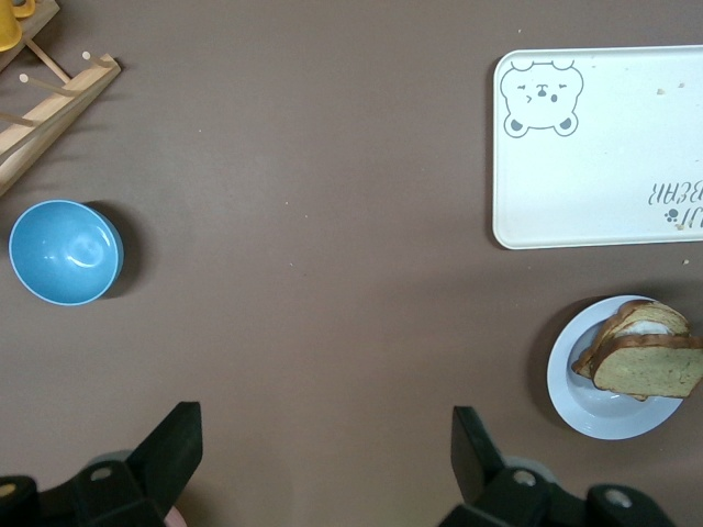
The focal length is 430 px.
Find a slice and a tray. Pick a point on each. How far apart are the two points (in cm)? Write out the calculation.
Slice: pixel (633, 365), depth ≈ 57.3 cm
Tray: pixel (599, 145), depth ≈ 59.1 cm
Difference across the image ≈ 30.6 cm
Depth difference = 59.1 - 57.3 = 1.8 cm
Total distance = √(difference across the image² + depth difference²) = √(30.6² + 1.8²) = 30.7 cm
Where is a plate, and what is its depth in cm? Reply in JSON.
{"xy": [601, 414], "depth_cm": 63.2}
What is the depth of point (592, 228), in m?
0.61
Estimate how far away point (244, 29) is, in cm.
55.1
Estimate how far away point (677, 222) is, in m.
0.61
